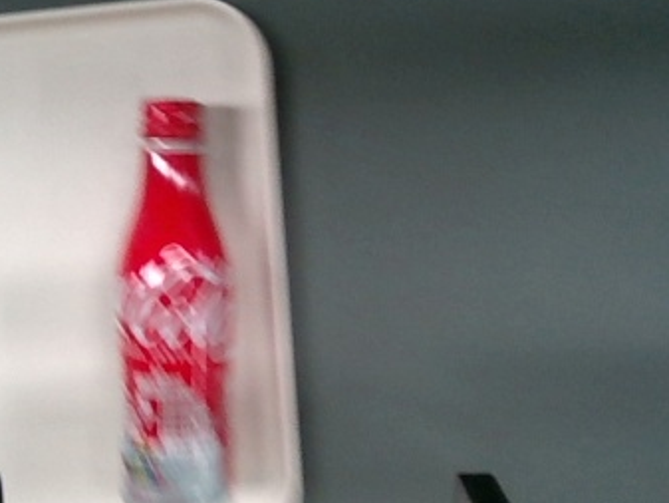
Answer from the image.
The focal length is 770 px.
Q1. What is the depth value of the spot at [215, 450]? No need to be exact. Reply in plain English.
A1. Along the camera's viewing axis, the spot at [215, 450] is 361 millimeters out.

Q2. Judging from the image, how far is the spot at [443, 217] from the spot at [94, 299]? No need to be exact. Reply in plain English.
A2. The distance of the spot at [443, 217] from the spot at [94, 299] is about 181 millimeters.

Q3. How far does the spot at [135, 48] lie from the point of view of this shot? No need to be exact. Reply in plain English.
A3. The distance between the lens and the spot at [135, 48] is 370 millimeters.

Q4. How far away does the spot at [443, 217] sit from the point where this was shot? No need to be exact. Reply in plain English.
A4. The camera is separated from the spot at [443, 217] by 381 millimeters.

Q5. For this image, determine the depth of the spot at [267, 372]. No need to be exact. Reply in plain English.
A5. The z-distance from the camera to the spot at [267, 372] is 389 millimeters.

